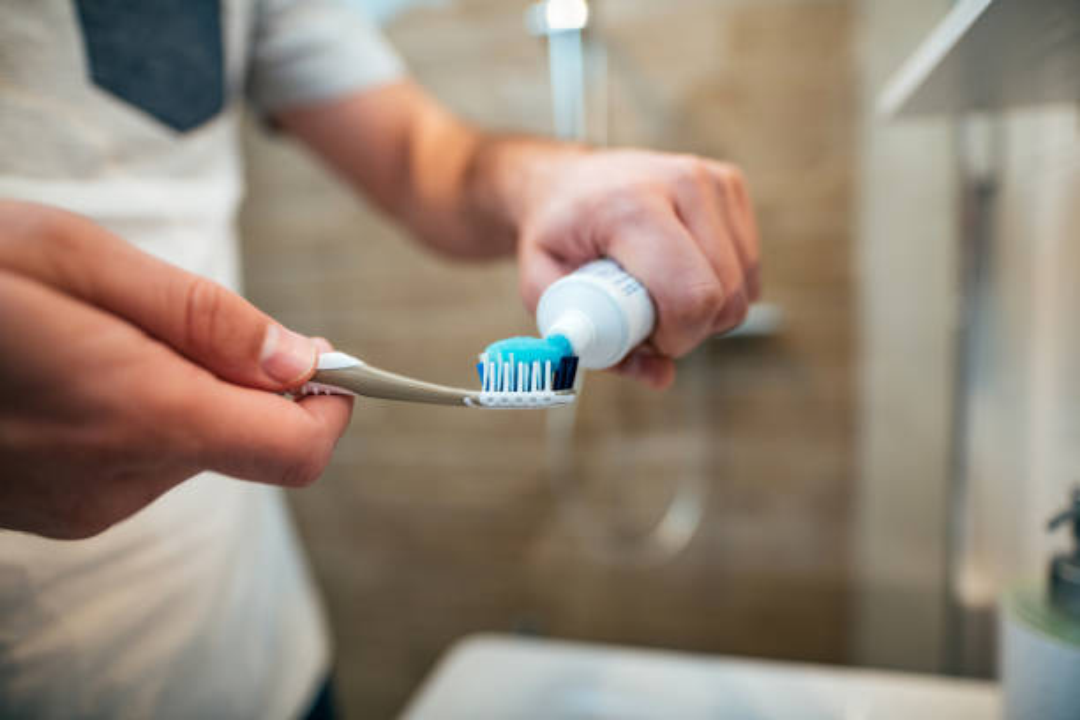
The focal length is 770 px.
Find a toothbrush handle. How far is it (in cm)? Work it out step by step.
Pixel: (392, 385)
Opposite edges: (315, 375), (479, 401)
Size in pixels = sqrt((479 - 315)**2 + (401 - 375)**2) = 166 px
Real size ~ 4.5 cm
Depth = focal length * real size / size in pixels = 770 * 4.5 / 166 = 20.9 cm
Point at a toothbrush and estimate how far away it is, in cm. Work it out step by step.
Pixel: (487, 396)
Opposite edges: (304, 385), (572, 385)
Size in pixels = 572 - 304 = 268 px
Real size ~ 7.7 cm
Depth = focal length * real size / size in pixels = 770 * 7.7 / 268 = 22.1 cm
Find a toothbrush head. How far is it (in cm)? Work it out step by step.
Pixel: (526, 373)
Opposite edges: (480, 378), (576, 367)
Size in pixels = sqrt((576 - 480)**2 + (378 - 367)**2) = 97 px
Real size ~ 2.8 cm
Depth = focal length * real size / size in pixels = 770 * 2.8 / 97 = 22.2 cm
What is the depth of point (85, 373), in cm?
15.7
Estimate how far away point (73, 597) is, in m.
0.272
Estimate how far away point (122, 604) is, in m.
0.293
